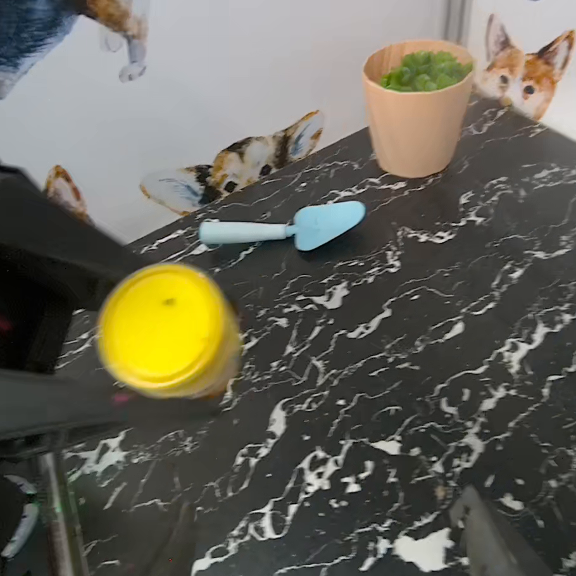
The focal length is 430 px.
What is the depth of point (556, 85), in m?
0.613
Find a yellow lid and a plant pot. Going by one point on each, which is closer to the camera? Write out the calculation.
Yellow lid: at (162, 323), depth ≈ 10.1 cm
Plant pot: at (416, 122), depth ≈ 48.8 cm
Compare the depths: 10.1 < 48.8
Answer: yellow lid
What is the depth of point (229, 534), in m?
0.325
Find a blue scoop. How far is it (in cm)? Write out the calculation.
Location: (319, 222)
Edges: (203, 243), (360, 221)
Size in pixels = sqrt((360 - 203)^2 + (243 - 221)^2) = 159 px
Real size ≈ 18.7 cm
Depth = focal length * real size / size in pixels = 430 * 18.7 / 159 = 50.6 cm
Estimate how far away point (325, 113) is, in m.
0.655
